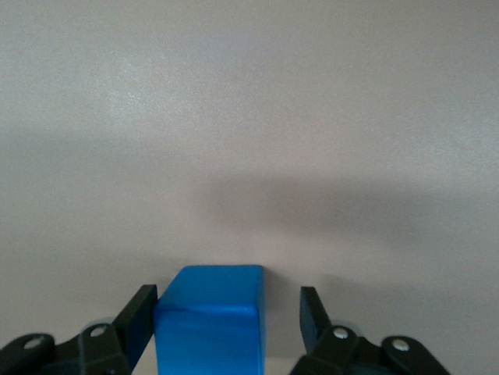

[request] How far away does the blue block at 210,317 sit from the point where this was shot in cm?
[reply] About 14 cm.
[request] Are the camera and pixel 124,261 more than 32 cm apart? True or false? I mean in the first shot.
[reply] False
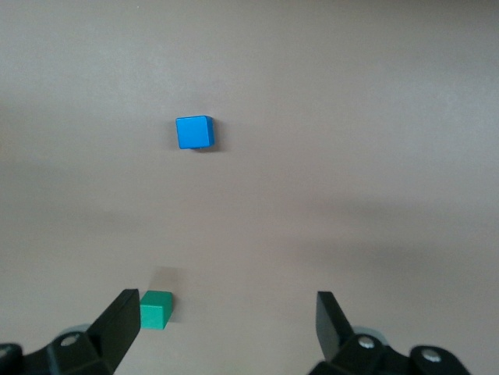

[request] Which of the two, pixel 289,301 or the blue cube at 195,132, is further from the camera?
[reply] It would be pixel 289,301.
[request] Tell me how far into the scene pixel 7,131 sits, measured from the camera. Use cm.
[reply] Depth: 54 cm.
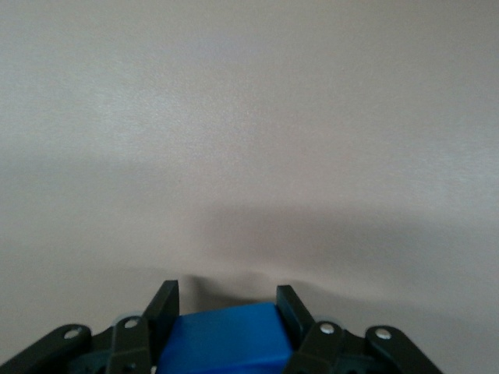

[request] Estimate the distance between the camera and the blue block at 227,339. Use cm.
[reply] Looks like 12 cm.
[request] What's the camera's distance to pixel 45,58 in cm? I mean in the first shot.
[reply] That's 17 cm.
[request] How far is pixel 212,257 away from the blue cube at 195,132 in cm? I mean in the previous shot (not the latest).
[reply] Best guess: 24 cm.
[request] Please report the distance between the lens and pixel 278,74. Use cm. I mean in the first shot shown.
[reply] It's roughly 17 cm from the lens.
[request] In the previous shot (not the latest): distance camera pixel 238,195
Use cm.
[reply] Roughly 54 cm.
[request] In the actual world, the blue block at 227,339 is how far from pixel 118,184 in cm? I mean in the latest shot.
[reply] Roughly 11 cm.
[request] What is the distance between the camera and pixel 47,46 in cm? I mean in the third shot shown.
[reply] Roughly 17 cm.
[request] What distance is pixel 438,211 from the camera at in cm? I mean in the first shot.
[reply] Close to 17 cm.
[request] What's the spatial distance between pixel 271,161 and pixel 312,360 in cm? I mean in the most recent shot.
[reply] About 10 cm, straight-line.
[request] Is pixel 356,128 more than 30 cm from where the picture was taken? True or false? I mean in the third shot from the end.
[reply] False
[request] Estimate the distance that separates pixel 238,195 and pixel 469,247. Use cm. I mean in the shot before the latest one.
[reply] I'd say 43 cm.
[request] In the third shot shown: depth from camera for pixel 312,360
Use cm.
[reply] 9 cm.
